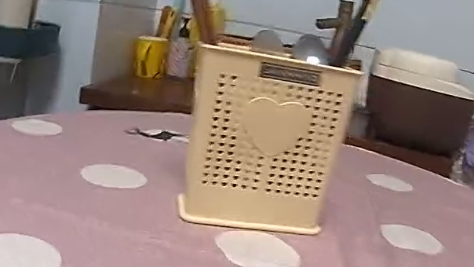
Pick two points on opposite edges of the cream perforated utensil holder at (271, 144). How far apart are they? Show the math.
Actual span: about 13.3 cm
Opposite edges: (190, 129), (337, 159)
Span in the image = sqrt((337 - 190)^2 + (159 - 129)^2) = 150 px
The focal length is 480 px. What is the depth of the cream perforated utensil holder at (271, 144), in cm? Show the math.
Distance = focal length * actual span / span in the image = 480 * 13.3 / 150 = 42.6 cm
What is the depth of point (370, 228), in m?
0.46
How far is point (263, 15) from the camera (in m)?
1.33
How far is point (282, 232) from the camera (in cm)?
42.6
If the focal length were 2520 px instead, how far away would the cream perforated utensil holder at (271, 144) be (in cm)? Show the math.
Distance = focal length * actual span / span in the image = 2520 * 13.3 / 150 = 223.4 cm
